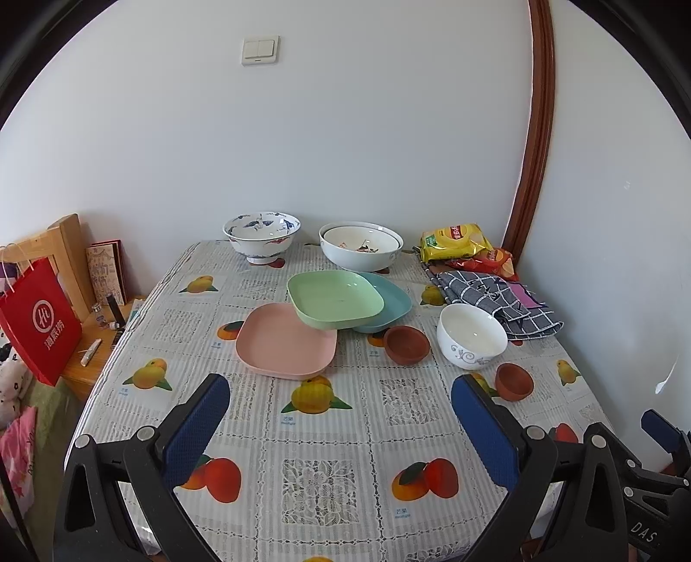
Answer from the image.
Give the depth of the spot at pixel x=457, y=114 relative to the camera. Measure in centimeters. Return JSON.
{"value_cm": 54.0}
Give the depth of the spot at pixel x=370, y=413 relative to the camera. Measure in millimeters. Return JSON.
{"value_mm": 316}
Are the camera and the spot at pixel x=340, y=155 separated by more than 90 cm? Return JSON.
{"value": false}
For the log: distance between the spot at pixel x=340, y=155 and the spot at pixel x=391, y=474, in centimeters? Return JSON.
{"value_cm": 66.4}
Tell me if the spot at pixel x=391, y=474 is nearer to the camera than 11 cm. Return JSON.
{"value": false}
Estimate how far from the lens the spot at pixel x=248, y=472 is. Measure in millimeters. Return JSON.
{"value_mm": 232}
